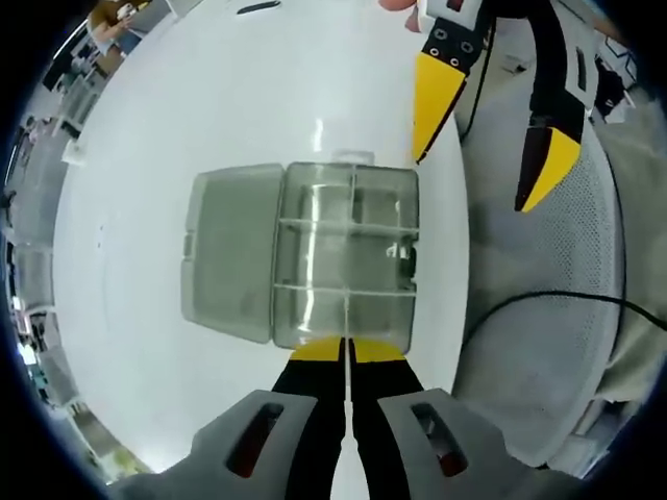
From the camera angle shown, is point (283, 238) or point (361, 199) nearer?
point (283, 238)

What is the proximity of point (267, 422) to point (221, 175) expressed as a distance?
0.229m

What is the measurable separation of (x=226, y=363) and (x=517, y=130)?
43.1 cm

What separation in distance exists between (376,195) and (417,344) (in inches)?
6.55

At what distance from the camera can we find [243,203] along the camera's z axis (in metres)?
0.207

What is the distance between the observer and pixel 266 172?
19.7cm

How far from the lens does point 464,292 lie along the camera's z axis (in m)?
0.218

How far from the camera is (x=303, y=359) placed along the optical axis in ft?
0.266

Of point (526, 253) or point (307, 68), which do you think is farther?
point (307, 68)

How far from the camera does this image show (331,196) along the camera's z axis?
0.226 m

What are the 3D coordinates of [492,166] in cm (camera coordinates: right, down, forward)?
(18.0, -9.1, 21.1)

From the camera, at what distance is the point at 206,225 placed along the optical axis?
20.7cm

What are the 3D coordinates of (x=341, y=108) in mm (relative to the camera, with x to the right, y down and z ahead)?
(-3, -165, 240)

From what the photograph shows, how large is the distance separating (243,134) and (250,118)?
0.089ft

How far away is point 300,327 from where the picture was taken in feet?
0.690

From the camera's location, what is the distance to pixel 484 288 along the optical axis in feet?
0.740
